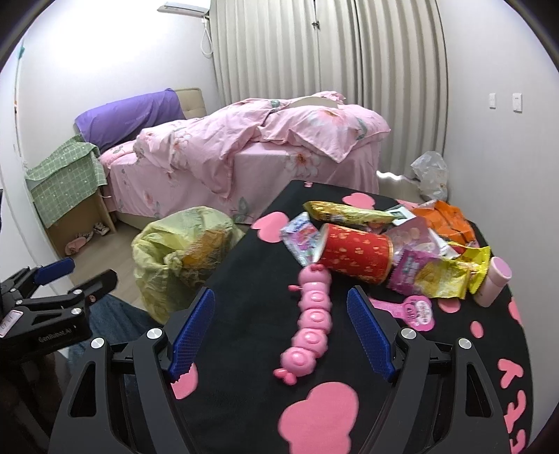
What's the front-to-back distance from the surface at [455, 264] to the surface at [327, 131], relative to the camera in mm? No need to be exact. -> Looks like 250 mm.
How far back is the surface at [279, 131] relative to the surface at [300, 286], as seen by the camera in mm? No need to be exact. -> Approximately 332 mm.
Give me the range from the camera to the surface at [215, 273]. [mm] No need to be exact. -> 284 mm.
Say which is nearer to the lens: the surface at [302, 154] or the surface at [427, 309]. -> The surface at [427, 309] is closer to the camera.
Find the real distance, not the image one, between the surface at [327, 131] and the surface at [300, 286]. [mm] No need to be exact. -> approx 402 mm
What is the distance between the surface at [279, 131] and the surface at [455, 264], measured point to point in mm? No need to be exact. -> Roughly 556 mm in a straight line.
